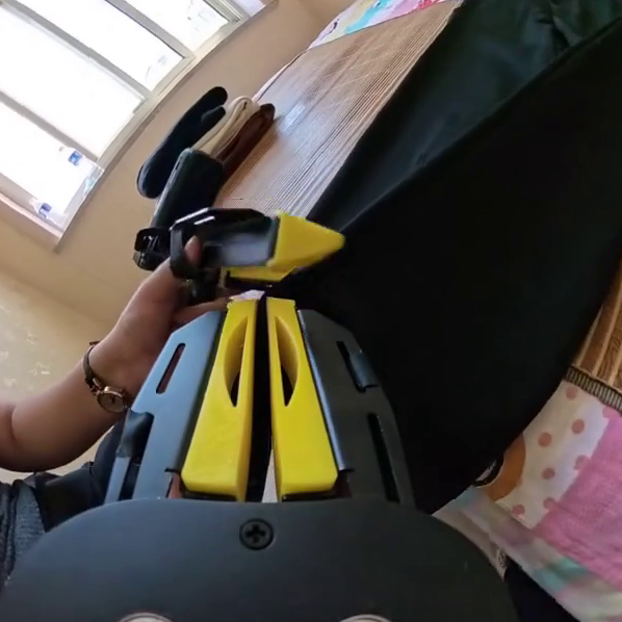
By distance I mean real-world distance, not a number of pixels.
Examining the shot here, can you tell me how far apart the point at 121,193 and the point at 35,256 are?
0.61 metres

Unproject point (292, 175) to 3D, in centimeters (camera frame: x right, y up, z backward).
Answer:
(-2.6, 24.2, -49.3)

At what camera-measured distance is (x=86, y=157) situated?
115.3 cm

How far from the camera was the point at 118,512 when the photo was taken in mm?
41

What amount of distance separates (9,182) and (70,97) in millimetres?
596

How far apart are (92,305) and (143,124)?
1.09 m

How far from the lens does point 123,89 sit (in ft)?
3.71

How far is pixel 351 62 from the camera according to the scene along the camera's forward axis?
619mm

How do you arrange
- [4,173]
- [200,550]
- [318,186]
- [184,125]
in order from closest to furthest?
[200,550], [318,186], [184,125], [4,173]

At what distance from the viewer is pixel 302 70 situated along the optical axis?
846mm

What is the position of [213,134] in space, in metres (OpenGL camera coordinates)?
(-0.227, 0.444, -0.626)

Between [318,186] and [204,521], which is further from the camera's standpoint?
[318,186]

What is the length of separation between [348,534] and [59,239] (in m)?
1.75

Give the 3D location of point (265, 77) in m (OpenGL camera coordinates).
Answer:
(-0.205, 1.394, -1.413)

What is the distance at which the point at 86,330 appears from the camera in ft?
4.34

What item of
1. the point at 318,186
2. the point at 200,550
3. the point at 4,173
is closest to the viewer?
the point at 200,550

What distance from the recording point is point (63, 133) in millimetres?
1034

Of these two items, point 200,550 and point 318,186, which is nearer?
point 200,550

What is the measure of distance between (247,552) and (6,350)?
1314 millimetres

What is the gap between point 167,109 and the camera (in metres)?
1.22

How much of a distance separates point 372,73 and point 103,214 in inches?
57.49

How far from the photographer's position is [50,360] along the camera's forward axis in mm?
900
